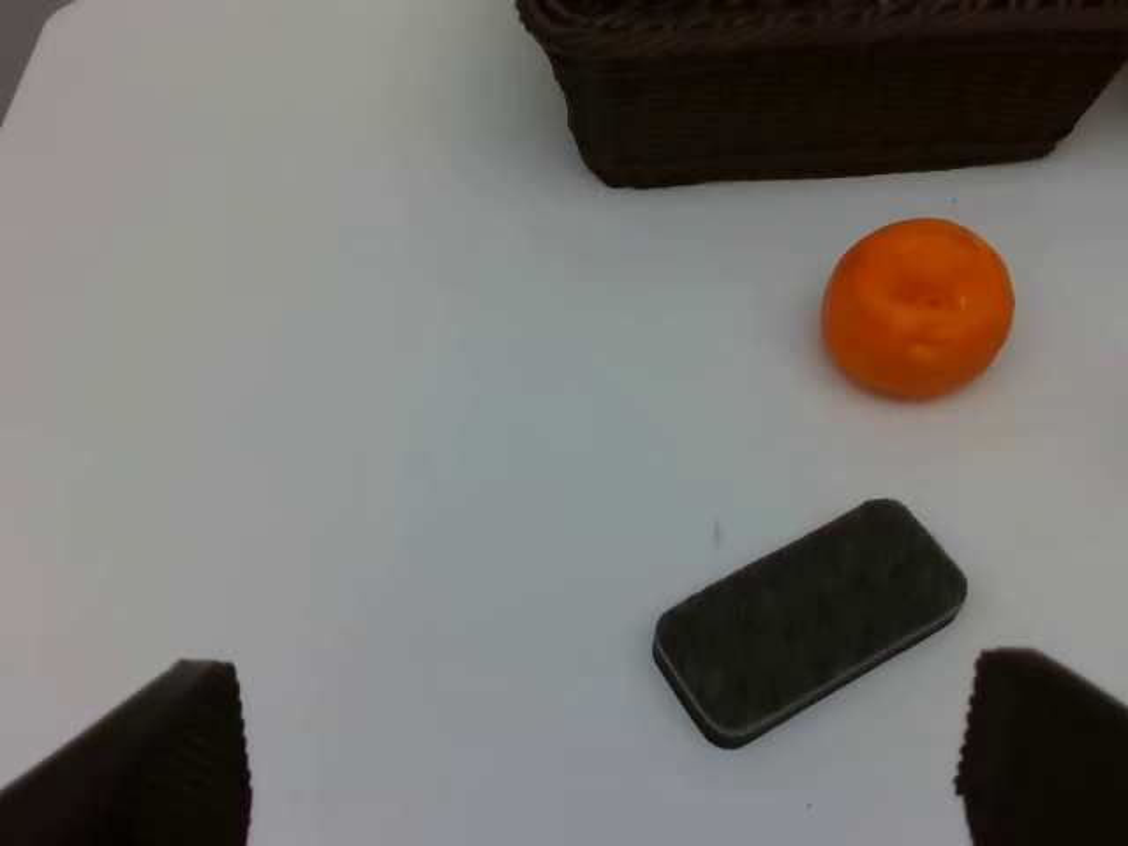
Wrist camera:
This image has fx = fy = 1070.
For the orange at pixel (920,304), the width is 7.4 cm.
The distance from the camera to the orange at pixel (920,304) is 42.2 cm.
